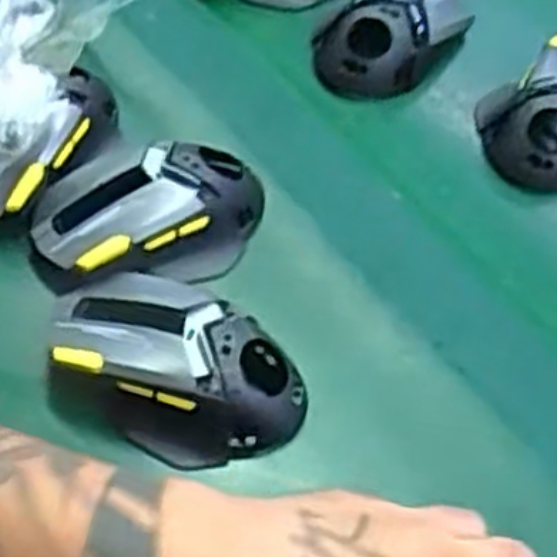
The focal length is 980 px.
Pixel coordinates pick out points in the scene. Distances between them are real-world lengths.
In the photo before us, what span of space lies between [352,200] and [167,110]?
0.118m

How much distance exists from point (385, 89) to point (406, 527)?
0.983 ft

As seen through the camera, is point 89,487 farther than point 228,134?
No

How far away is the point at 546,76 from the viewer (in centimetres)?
55.4

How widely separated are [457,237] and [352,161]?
7.0cm

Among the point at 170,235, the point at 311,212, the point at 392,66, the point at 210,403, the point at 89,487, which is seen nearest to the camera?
the point at 89,487

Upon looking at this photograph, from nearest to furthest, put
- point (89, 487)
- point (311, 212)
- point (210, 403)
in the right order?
1. point (89, 487)
2. point (210, 403)
3. point (311, 212)

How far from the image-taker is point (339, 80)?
1.883 ft

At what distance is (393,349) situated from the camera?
0.478m

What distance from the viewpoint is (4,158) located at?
18.00 inches

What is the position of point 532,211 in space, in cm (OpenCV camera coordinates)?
(13.6, -3.7, 55.1)

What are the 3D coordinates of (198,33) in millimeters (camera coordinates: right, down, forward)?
(-50, -153, 604)

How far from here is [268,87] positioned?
574 millimetres

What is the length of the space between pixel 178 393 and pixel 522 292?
7.64 inches

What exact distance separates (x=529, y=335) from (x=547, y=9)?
0.362 m

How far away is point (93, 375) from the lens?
1.400 ft

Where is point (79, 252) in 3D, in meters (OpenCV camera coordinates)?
(-0.095, -0.012, 0.460)

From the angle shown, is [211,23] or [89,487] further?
[211,23]

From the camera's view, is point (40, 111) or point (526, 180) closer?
point (40, 111)

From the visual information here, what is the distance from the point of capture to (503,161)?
55.5 cm

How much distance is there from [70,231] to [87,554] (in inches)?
7.77

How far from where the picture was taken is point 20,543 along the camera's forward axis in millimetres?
309

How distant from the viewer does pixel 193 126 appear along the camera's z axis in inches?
21.14
